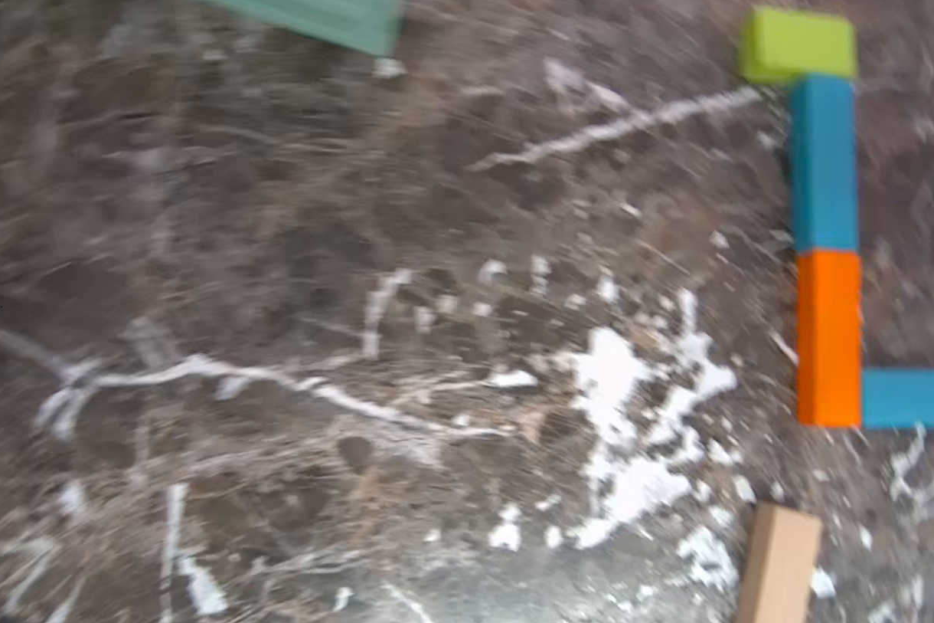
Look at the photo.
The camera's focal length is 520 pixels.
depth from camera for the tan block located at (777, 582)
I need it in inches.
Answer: 10.5
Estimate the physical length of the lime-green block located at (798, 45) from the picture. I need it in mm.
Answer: 65
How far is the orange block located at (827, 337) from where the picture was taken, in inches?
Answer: 10.9
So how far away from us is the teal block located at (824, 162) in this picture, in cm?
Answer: 27.9
